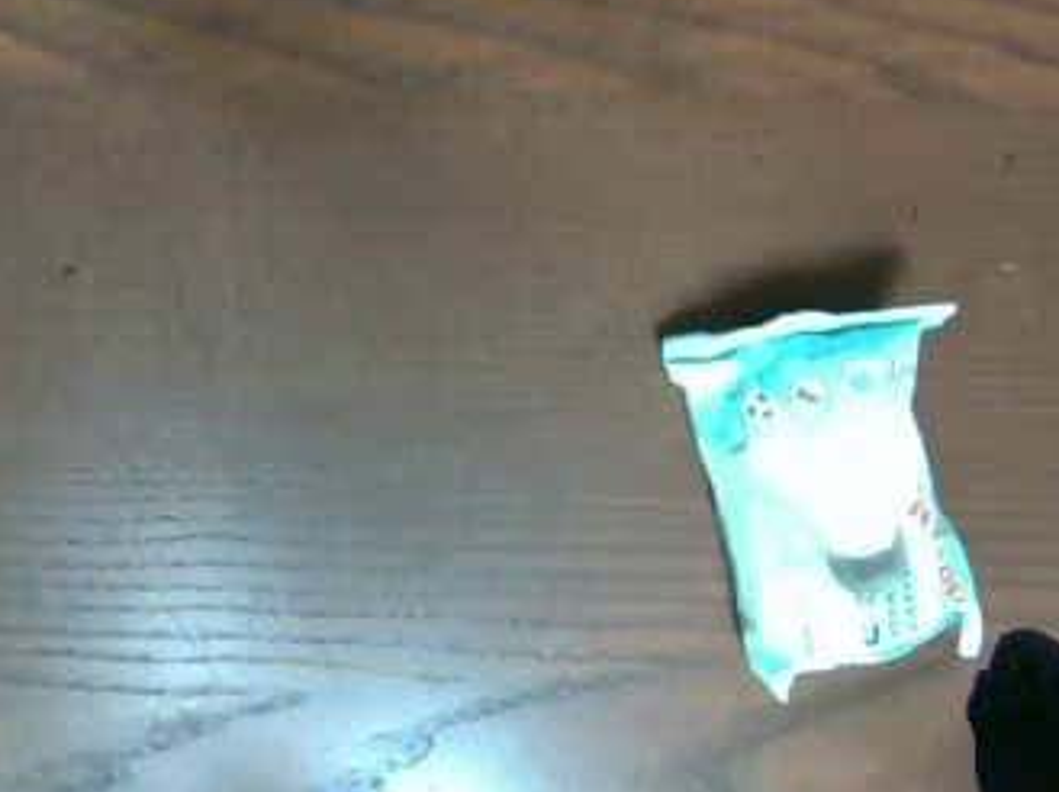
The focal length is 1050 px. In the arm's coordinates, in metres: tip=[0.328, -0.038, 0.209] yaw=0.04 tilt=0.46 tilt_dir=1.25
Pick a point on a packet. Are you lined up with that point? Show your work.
Packet: at (851, 565)
Spot straight below the gripper: (330, 417)
Gap right in the picture ≈ 0.157 m
Gap up in the picture ≈ -0.044 m
Picture right, in the arm's axes = (cos(yaw), sin(yaw)) = (cos(0.04), sin(0.04)) = (0.999, 0.040)
Picture up, in the arm's axes = (-sin(yaw), cos(yaw)) = (-0.040, 0.999)
Move = gap right × picture right + gap up × picture up = 0.157 × (0.999, 0.040) + (-0.044) × (-0.040, 0.999) = (0.159, -0.038) m
Target = tip + move = (0.328, -0.038) + (0.159, -0.038) = (0.487, -0.076) m
Length of the move = √(0.159² + (-0.038)²) = 0.163 m
Lined up (within 0.02 m)? 0.163 ≥ 0.02, so no
